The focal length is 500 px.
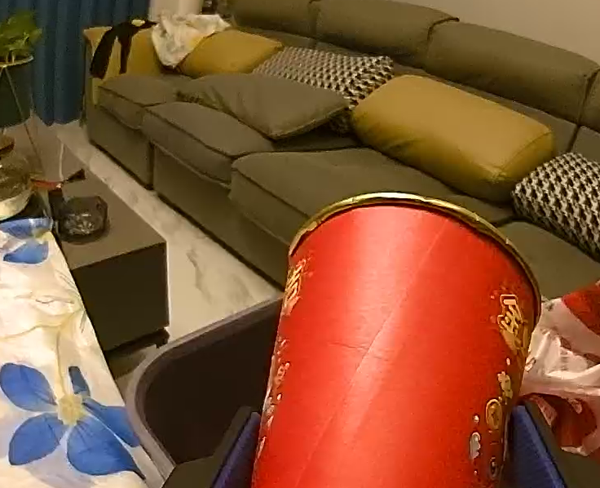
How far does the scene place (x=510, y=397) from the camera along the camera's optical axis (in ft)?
0.34

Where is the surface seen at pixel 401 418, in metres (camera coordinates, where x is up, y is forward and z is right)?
(-0.032, 0.087, 0.018)

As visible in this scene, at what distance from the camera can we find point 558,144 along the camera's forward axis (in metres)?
1.48

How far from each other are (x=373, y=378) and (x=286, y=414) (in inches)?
0.79

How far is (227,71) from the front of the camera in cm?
210.4

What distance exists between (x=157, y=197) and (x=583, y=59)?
5.559 feet

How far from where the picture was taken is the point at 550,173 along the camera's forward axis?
1.25m

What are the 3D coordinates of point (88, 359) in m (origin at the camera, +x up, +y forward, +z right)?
(-0.070, 0.298, -0.140)

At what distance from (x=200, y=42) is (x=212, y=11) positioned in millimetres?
862

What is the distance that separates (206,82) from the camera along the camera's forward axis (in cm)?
187.7

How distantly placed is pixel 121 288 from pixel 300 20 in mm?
1794

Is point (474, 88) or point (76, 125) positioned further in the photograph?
point (76, 125)

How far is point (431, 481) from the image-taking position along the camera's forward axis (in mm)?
81

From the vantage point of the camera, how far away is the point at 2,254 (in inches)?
14.44

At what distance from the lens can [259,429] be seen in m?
0.11

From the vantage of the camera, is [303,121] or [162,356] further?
[303,121]

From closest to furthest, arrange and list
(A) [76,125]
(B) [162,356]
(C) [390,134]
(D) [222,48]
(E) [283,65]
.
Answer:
(B) [162,356] → (C) [390,134] → (E) [283,65] → (D) [222,48] → (A) [76,125]

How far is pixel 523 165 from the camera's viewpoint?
1335 millimetres

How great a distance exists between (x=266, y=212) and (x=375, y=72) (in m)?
0.76

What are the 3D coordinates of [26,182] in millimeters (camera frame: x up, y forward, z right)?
(114, 761, -475)

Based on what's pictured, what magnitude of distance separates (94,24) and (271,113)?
6.315 feet

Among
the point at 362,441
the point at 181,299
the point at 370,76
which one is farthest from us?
the point at 370,76

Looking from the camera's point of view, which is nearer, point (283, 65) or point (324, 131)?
point (324, 131)
